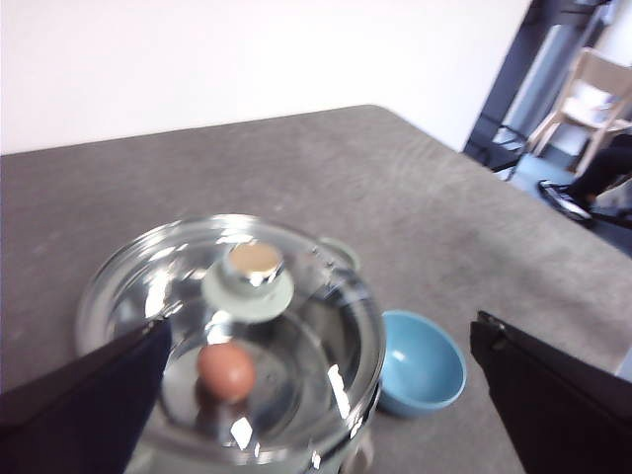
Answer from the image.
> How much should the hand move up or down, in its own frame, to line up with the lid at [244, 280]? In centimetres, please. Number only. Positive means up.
-7.1
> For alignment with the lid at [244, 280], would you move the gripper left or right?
left
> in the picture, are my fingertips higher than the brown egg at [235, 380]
yes
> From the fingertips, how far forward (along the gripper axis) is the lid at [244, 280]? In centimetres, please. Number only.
17.7
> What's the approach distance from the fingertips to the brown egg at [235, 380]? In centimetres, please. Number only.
19.7
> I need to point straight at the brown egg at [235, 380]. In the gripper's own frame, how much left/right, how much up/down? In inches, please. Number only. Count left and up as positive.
(2.9, -6.8)
